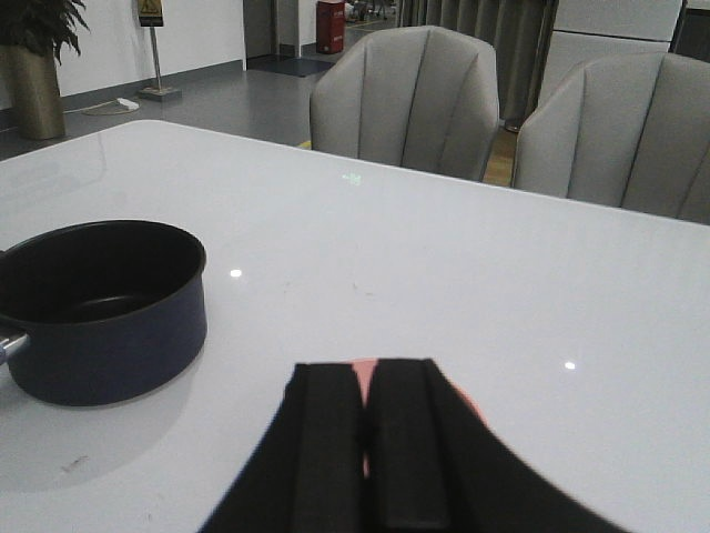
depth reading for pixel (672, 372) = 47.9 cm
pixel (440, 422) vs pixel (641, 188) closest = pixel (440, 422)
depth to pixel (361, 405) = 10.1 cm
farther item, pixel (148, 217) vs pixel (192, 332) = pixel (148, 217)
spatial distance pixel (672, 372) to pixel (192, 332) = 41.5 cm
